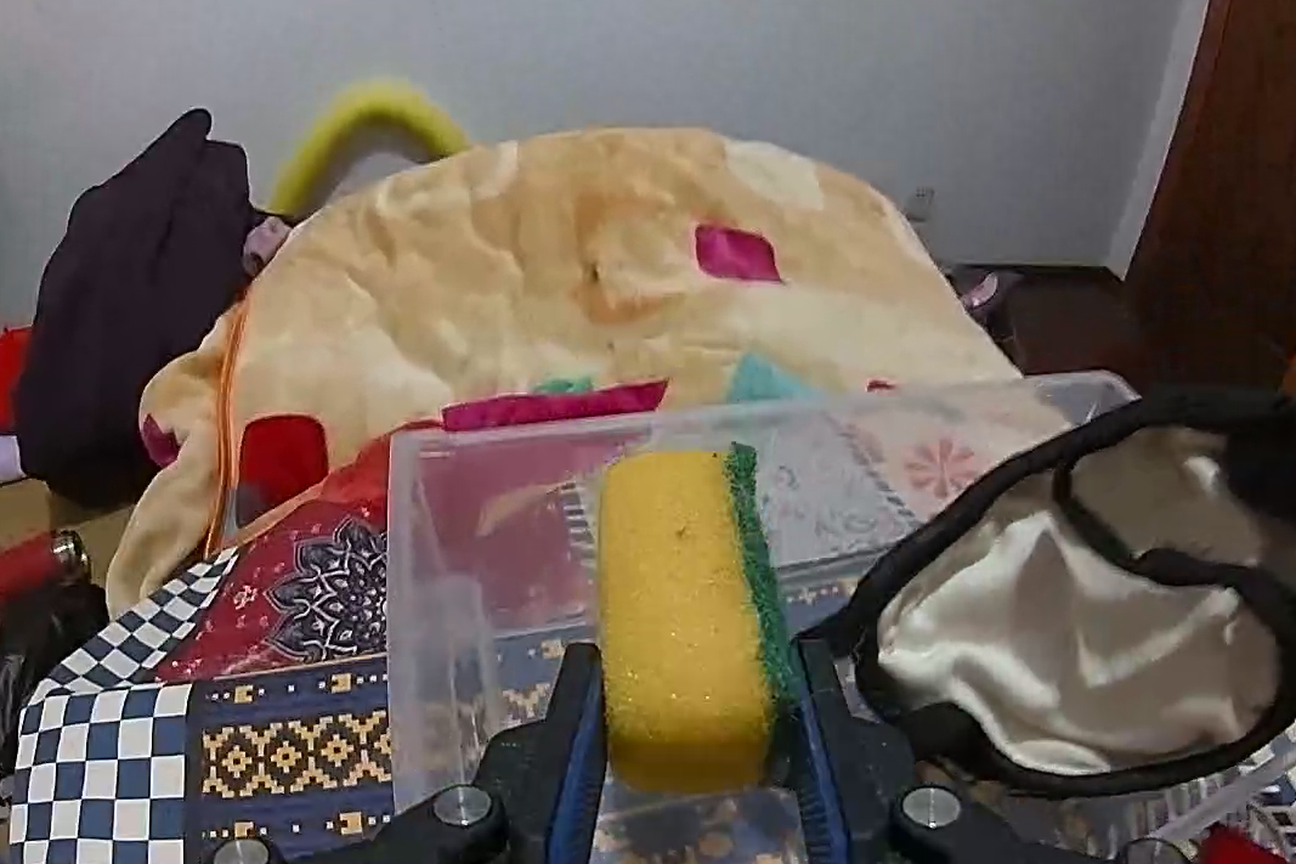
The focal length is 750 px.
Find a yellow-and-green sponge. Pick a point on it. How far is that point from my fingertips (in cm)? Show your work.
Where the fingertips would meet: at (701, 672), depth ≈ 13.1 cm
Yellow-and-green sponge: at (691, 611), depth ≈ 11.5 cm
Ahead = object depth − fingertip depth = 11.5 − 13.1 = -1.6 cm
Right of the fingertips ≈ -0.1 cm
Down from the fingertips ≈ -1.4 cm
Straight-line distance = √(ahead² + right² + down²) = √((-1.6)² + (-0.1)² + (-1.4)²) = 2.1 cm
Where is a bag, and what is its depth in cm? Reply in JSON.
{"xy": [1097, 622], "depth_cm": 14.7}
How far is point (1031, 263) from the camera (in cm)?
203.5
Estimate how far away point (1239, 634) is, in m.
0.128
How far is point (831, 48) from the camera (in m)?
1.408
